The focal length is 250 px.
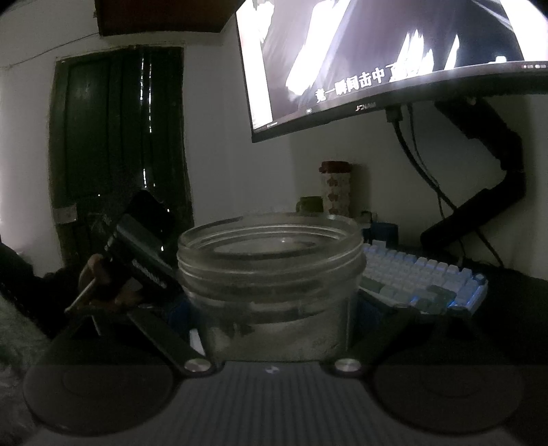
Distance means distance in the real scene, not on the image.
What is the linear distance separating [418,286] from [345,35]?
354mm

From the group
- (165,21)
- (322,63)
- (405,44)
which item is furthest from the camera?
(165,21)

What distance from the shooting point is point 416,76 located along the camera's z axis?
0.692 feet

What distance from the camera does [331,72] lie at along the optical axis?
0.313m

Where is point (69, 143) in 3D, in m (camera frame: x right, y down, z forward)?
(-1.128, -0.465, 1.023)

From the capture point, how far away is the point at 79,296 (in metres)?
0.227

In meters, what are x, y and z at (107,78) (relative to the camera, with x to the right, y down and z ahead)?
(-0.958, -0.858, 1.059)

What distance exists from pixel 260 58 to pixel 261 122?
0.465ft

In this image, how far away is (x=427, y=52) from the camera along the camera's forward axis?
18.7 cm

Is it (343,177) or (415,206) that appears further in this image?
(343,177)

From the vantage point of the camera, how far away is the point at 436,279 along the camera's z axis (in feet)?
0.996

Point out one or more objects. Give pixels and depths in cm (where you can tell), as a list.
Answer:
- clear glass jar [274, 274]
- lit monitor [377, 51]: 23.9 cm
- white backlit keyboard [421, 278]: 31.9 cm
- patterned tumbler [337, 189]: 65.2 cm

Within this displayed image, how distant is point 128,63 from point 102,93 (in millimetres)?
232

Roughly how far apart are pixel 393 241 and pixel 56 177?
155.5 centimetres

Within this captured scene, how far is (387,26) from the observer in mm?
211

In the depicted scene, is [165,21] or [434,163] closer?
[434,163]

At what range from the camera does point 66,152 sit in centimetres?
102.4

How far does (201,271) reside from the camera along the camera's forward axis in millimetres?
87
